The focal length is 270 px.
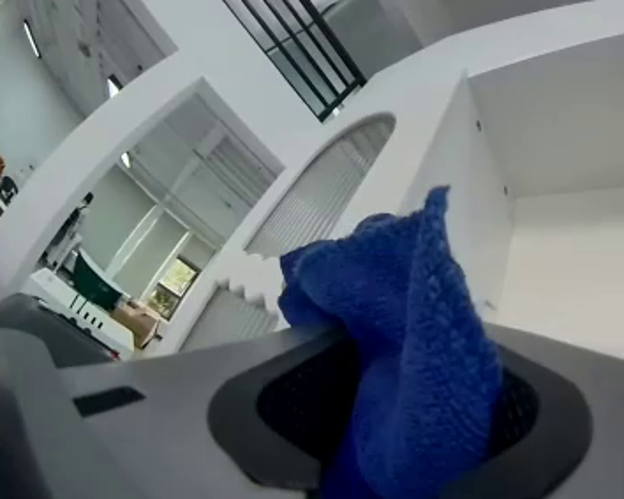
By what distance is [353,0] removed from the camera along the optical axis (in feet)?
6.102

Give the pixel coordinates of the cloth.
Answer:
(404, 362)

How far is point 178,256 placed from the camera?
5.842m

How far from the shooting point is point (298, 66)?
1.798 m

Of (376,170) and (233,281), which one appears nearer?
(376,170)

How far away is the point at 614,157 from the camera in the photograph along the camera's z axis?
182 millimetres

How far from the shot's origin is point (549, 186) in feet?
0.929

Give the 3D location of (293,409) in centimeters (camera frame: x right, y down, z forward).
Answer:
(-0.8, 4.9, 8.2)

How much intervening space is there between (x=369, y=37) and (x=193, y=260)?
5396 millimetres

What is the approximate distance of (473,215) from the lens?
0.802 ft

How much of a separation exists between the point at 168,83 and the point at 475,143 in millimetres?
1566

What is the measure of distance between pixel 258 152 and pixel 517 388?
5.837ft

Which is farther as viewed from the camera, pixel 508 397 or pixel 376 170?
pixel 376 170

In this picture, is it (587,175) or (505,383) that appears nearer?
(505,383)

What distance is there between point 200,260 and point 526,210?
20.754ft

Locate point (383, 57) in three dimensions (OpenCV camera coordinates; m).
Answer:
(0.618, -1.960, 2.228)

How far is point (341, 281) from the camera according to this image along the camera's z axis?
0.099 m

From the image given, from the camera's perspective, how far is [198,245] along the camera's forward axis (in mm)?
5980
